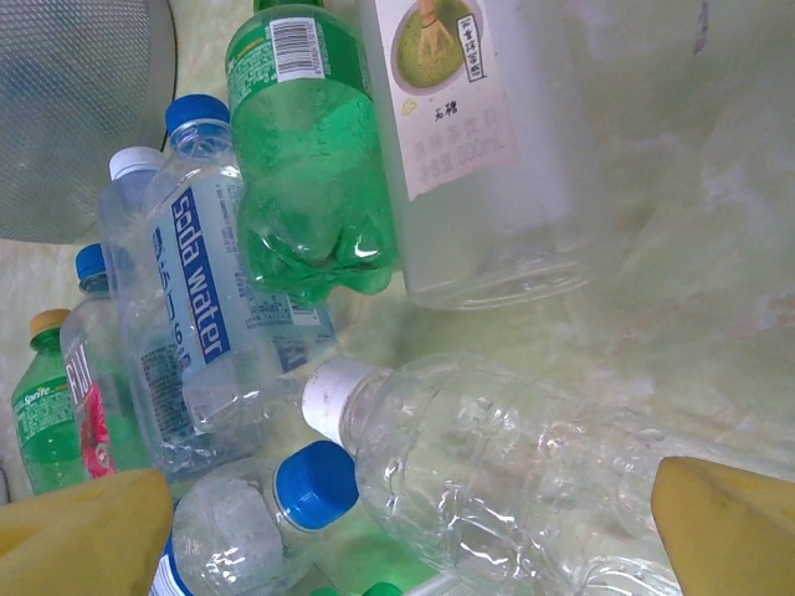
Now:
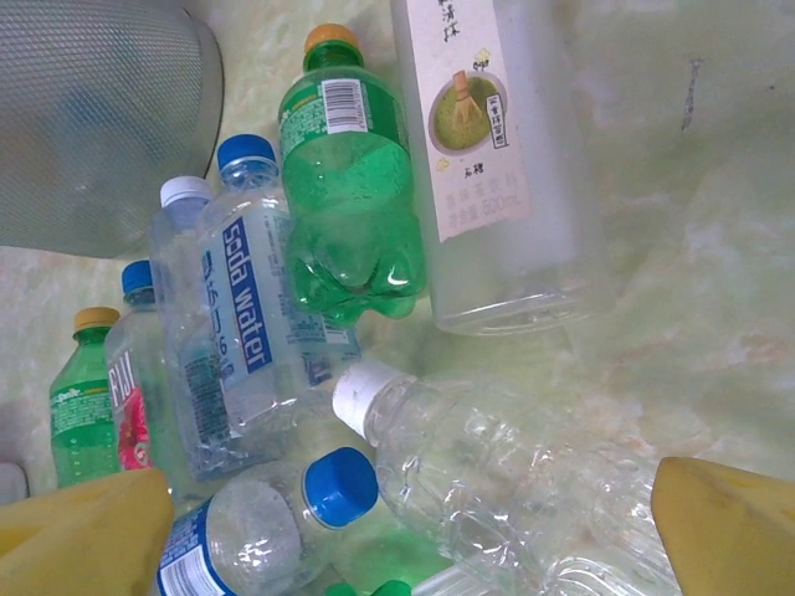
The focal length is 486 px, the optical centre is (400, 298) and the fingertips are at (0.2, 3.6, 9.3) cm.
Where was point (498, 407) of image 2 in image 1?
[491, 390]
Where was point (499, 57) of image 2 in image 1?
out of view
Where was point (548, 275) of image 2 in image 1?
[539, 234]
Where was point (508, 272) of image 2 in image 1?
[492, 233]
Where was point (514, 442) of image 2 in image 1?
[515, 429]
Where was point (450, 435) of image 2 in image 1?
[437, 427]
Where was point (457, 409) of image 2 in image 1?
[442, 396]
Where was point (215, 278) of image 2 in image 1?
[166, 258]
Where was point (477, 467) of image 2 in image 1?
[473, 461]
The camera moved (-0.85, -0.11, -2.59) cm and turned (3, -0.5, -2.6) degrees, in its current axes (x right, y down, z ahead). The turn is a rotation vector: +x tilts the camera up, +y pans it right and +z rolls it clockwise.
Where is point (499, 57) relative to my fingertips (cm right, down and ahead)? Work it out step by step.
In image 1: out of view, so can't triangulate
Depth by eye ≈ 16.0 cm
Right of the camera = (x - centre x) · depth / focal length = (499 - 400) · 16.0 / 486 = 3.3 cm
Down from the camera = (y - centre y) · depth / focal length = (57 - 298) · 16.0 / 486 = -7.9 cm
From the fingertips = (right, down, depth) - fingertips = (3.3, -7.9, 16.0) - (0.2, 3.6, 9.3) = (3.1, -11.5, 6.7) cm
Is that point where the fingertips would close? no
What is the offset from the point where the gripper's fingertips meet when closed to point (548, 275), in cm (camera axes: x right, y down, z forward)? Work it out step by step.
In image 1: (539, 234)
Lens distortion: small, but the parallax is too slight for a reliable depth
Depth by eye ≈ 14.2 cm
Right of the camera = (x - centre x) · depth / focal length = (548 - 400) · 14.2 / 486 = 4.3 cm
Down from the camera = (y - centre y) · depth / focal length = (275 - 298) · 14.2 / 486 = -0.7 cm
From the fingertips = (right, down, depth) - fingertips = (4.3, -0.7, 14.2) - (0.2, 3.6, 9.3) = (4.1, -4.3, 4.9) cm
Is that point where the fingertips would close? no
